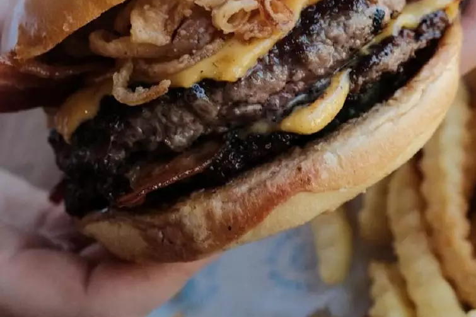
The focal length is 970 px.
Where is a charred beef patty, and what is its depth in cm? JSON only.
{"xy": [265, 80], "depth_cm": 23.8}
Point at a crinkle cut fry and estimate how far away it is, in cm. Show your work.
Pixel: (454, 207)
Edges: (460, 86), (471, 305)
Span in pixels = √((471 − 460)² + (305 − 86)²) = 219 px
Real span ≈ 6.2 cm
Distance from the camera = focal length × real span / span in pixels = 970 × 6.2 / 219 = 27.5 cm
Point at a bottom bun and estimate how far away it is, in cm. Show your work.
Pixel: (290, 178)
Edges: (120, 256), (454, 96)
Span in pixels = √((454 − 120)² + (256 − 96)²) = 370 px
Real span ≈ 9.3 cm
Distance from the camera = focal length × real span / span in pixels = 970 × 9.3 / 370 = 24.4 cm
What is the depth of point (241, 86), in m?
0.24
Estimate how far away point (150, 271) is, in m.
0.27
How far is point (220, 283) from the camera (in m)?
0.31
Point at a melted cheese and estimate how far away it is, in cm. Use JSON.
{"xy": [231, 49], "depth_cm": 23.5}
